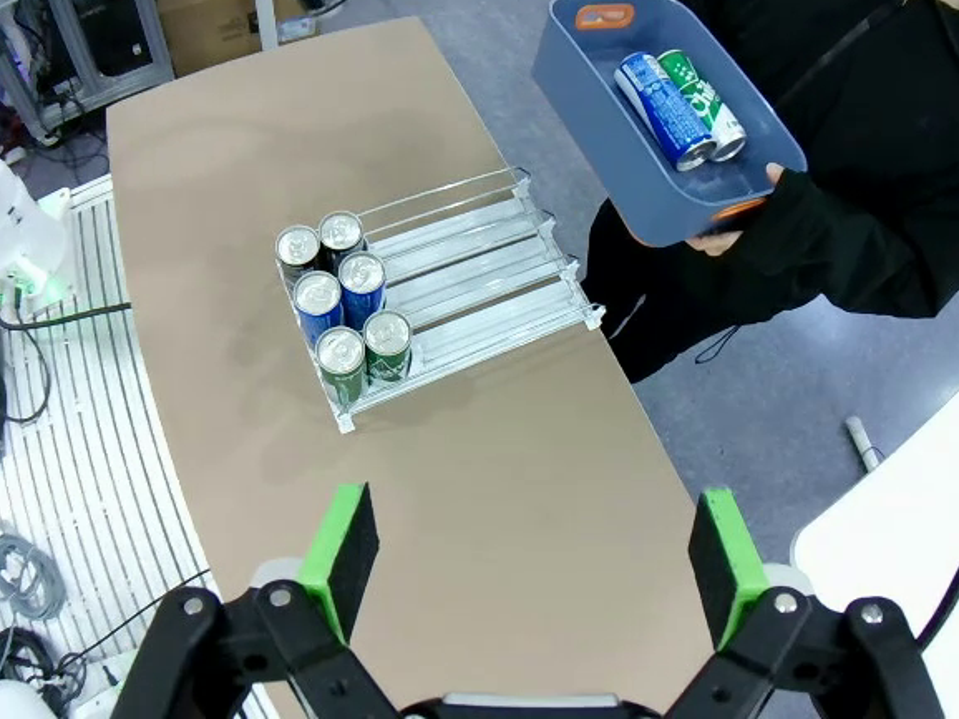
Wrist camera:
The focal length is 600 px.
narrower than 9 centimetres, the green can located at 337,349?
Yes.
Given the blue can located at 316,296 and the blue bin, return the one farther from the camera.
The blue can.
